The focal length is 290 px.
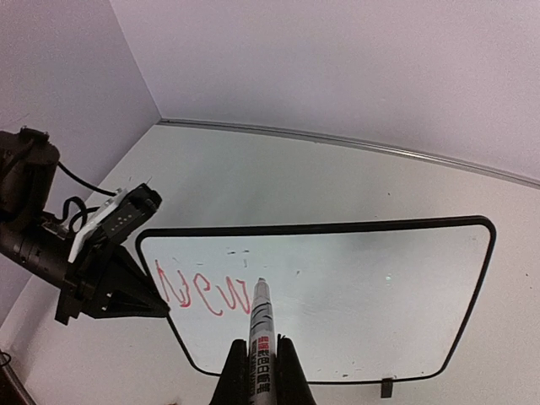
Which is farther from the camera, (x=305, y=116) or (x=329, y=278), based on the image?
(x=305, y=116)

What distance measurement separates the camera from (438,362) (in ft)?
0.81

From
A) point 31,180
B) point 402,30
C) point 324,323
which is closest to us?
point 31,180

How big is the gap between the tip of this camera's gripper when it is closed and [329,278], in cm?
13.2

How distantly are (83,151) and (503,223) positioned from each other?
35.34 inches

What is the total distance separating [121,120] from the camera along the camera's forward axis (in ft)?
2.30

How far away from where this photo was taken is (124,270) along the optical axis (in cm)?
24.5

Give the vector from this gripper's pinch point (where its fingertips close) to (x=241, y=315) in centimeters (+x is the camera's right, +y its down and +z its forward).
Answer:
(-2.2, 5.1, 16.1)

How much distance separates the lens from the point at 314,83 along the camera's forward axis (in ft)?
1.75

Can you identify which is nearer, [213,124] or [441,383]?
[441,383]

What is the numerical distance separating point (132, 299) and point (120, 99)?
2.032ft

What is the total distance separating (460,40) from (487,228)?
350 mm

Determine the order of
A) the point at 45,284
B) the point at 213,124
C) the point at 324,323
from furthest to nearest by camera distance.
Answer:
the point at 213,124 > the point at 45,284 > the point at 324,323

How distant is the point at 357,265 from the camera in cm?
20.7

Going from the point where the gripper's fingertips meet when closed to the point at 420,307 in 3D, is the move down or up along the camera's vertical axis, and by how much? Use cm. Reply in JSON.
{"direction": "down", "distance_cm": 3.8}

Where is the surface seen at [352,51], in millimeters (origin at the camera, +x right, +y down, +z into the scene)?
(155, -268, 447)

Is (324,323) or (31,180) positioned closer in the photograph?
(31,180)

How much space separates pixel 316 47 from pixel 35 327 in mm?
760

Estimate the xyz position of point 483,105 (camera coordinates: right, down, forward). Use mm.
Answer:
(387, -174, 392)

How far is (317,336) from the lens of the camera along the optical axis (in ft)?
0.82

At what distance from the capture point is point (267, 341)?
0.286 feet

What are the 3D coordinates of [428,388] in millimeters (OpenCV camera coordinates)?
(200, 223, 266)

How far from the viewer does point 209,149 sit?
0.65 meters

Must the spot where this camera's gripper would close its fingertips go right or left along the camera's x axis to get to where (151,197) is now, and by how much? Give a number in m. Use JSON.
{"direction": "left", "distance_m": 0.092}

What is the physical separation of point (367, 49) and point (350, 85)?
84 millimetres

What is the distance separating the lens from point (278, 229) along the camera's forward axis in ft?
0.68

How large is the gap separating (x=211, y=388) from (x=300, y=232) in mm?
266
